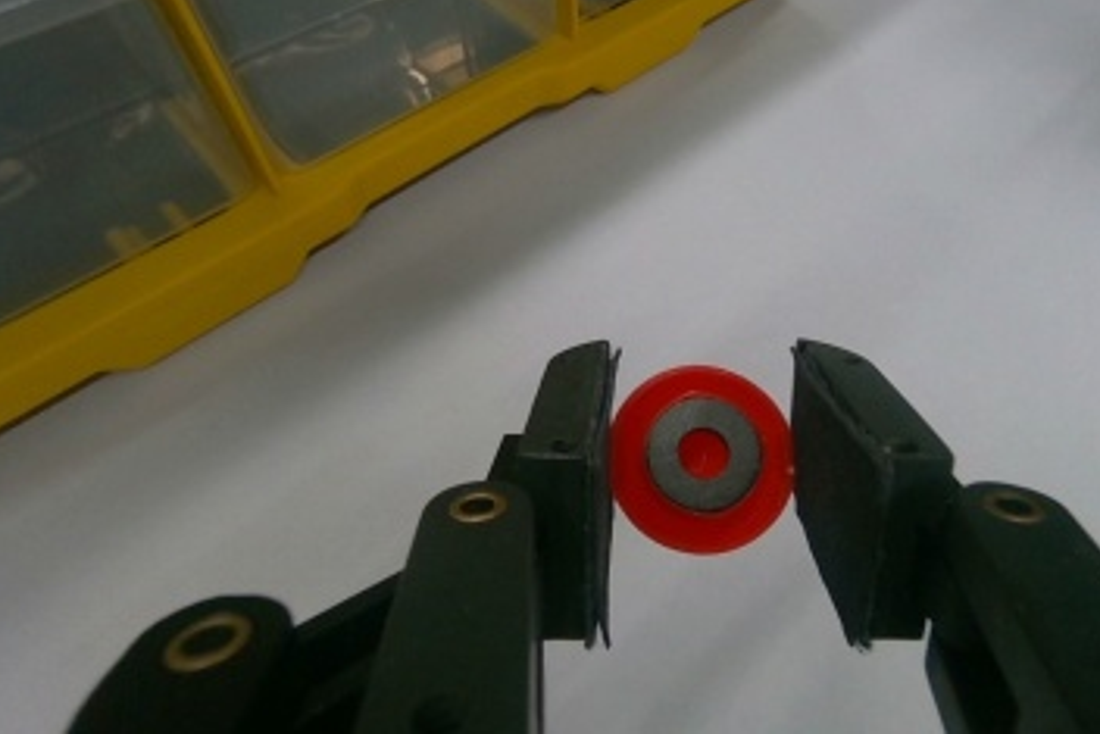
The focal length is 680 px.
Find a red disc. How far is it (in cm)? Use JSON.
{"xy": [701, 532], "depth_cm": 8.9}
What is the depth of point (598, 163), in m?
0.253
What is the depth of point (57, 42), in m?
0.146
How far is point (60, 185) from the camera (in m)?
0.164
